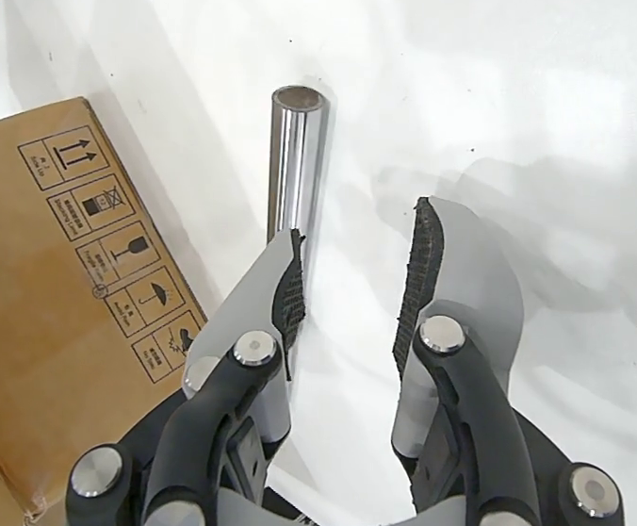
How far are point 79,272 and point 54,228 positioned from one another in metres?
0.03

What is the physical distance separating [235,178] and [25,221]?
169 millimetres

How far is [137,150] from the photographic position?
300 millimetres

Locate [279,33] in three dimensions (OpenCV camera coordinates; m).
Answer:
(-0.014, -0.075, 0.145)

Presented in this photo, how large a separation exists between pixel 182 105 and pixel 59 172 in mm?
140

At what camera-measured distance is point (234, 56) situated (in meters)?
0.17

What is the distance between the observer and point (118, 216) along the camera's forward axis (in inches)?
12.94

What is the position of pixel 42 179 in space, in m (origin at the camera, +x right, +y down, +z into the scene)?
(-0.183, -0.055, 0.306)

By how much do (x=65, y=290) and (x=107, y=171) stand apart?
8.6cm

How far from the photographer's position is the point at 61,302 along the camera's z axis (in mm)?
310

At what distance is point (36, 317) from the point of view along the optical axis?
0.30 meters

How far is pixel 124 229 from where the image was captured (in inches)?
13.03

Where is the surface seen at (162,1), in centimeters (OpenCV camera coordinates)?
(-6.8, -11.1, 18.9)

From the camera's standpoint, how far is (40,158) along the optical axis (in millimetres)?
305

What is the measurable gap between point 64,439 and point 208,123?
0.23 meters

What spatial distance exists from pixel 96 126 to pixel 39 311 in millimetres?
130

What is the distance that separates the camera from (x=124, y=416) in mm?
328

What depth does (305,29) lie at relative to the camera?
5.32 inches
